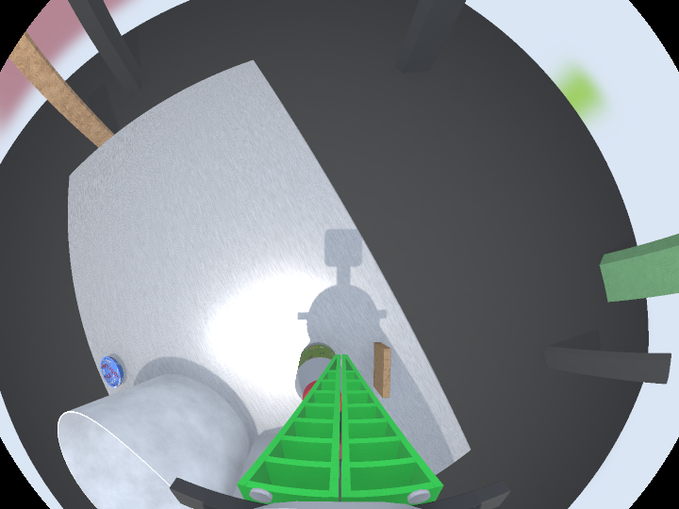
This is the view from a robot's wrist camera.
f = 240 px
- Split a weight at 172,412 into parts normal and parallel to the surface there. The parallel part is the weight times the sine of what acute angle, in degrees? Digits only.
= 89
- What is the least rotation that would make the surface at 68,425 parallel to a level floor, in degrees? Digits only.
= 90
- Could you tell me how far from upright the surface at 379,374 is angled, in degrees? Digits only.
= 1
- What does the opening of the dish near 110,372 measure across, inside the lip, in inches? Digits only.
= 1.8
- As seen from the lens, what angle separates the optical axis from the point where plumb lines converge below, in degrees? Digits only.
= 12
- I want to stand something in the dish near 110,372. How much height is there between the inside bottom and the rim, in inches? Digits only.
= 0.6
